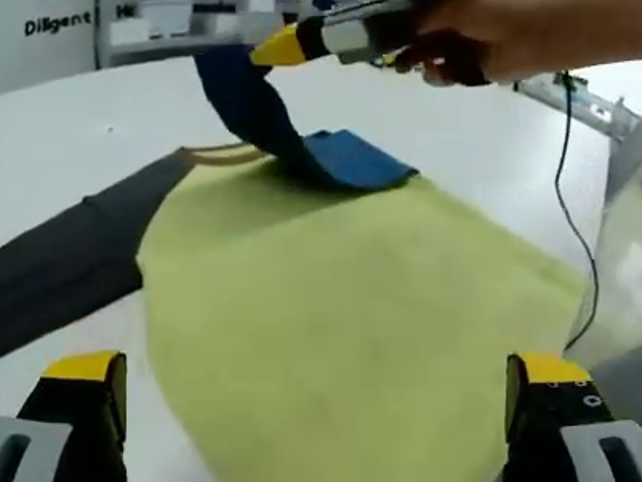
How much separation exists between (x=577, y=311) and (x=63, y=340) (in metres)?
0.427

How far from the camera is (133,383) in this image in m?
0.166

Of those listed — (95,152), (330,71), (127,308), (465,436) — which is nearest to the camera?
(465,436)

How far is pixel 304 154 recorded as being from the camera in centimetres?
32.5

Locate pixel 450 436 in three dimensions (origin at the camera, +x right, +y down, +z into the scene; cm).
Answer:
(7.7, 11.8, 16.8)

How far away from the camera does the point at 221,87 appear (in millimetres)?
271

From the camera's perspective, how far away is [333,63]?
3.609 feet

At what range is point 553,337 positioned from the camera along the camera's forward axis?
0.232m

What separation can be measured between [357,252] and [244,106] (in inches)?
6.43

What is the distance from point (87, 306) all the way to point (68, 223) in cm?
11.3

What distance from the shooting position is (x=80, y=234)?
0.249 m

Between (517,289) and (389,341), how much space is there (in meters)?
0.147

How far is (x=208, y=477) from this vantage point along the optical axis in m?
0.135

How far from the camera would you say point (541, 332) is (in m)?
0.237

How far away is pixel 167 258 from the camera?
247 mm

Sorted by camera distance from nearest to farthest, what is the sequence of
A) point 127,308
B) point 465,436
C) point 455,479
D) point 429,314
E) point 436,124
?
point 455,479 → point 465,436 → point 127,308 → point 429,314 → point 436,124

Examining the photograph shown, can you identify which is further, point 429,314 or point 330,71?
point 330,71

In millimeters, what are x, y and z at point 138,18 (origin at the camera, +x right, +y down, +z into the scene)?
(-1136, -1348, 1543)

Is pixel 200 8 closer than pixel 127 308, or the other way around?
pixel 127 308

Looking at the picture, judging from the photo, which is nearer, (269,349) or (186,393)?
(186,393)

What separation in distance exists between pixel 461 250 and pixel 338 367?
18.1 centimetres

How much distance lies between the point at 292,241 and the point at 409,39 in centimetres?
18.7

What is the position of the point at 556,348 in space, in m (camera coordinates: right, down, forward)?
(0.194, 0.094, 0.223)
